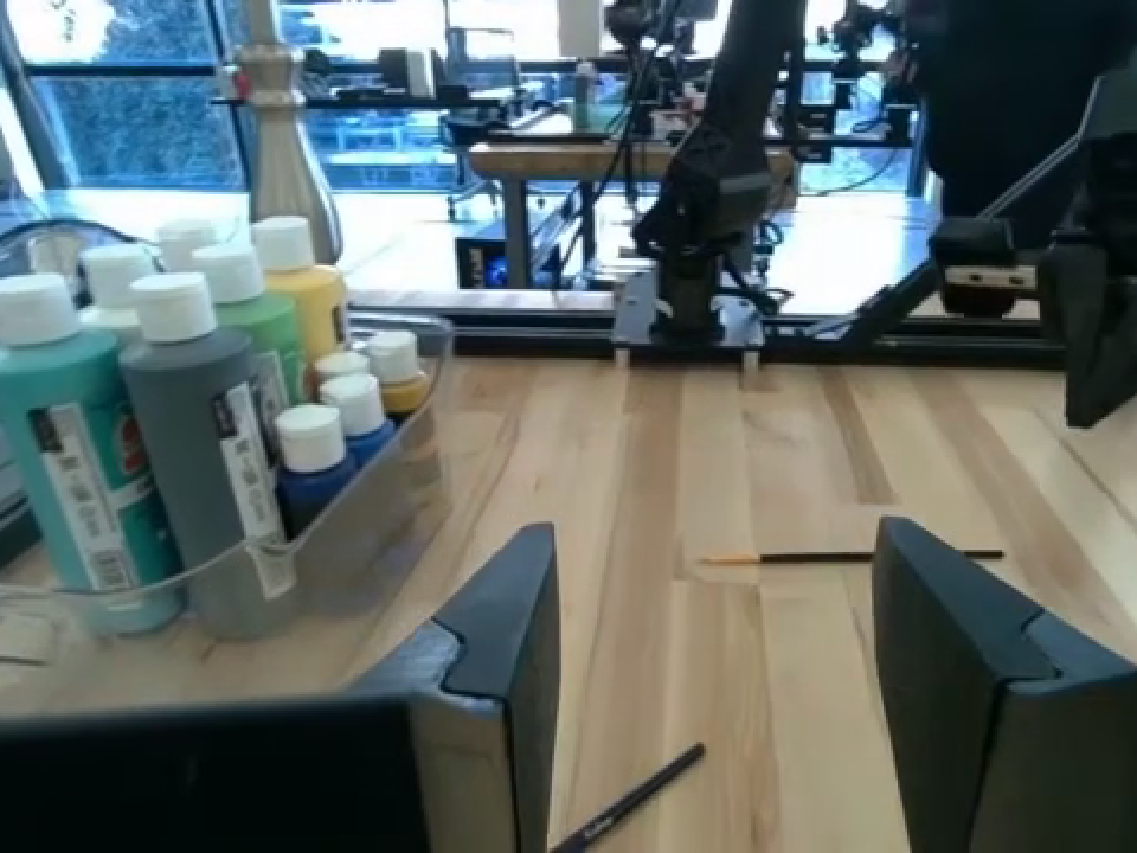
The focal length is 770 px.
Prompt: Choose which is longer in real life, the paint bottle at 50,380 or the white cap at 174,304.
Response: paint bottle

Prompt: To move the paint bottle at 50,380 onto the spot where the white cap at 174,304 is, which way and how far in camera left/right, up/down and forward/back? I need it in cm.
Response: 4.7 to the right; 3.0 up; 0.2 forward

